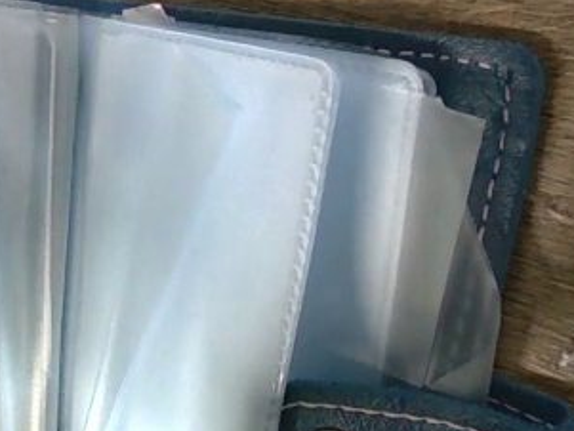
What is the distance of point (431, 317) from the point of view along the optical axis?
0.294 feet

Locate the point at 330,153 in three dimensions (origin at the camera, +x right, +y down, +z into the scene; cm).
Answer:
(0.5, -0.7, 8.9)

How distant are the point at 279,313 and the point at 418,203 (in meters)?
0.022

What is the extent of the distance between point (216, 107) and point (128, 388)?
0.166ft

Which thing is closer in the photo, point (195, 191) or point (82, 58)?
point (195, 191)

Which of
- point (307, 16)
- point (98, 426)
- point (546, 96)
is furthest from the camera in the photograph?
point (98, 426)

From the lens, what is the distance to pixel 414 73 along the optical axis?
85mm

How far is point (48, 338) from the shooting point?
0.454ft

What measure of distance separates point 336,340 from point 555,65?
0.042 meters

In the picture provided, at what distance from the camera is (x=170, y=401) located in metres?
0.112

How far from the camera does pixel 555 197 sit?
0.088m

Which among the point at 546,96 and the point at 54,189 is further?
the point at 54,189

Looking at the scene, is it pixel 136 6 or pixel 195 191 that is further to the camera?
pixel 136 6

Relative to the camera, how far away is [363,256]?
8.9cm

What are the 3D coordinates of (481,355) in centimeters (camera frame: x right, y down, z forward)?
(2.4, 1.7, 9.1)

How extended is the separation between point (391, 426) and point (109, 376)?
0.057 m

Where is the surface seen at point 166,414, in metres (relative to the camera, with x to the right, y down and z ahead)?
(-0.018, 0.031, 0.113)

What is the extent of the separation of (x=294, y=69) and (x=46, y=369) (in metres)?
0.083

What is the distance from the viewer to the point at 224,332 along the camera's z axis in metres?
0.101

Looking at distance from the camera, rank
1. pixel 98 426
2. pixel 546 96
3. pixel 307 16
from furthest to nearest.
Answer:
pixel 98 426
pixel 307 16
pixel 546 96

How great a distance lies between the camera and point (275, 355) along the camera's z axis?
0.094m

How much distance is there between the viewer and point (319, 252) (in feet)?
0.299

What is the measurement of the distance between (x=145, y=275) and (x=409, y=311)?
4.4cm
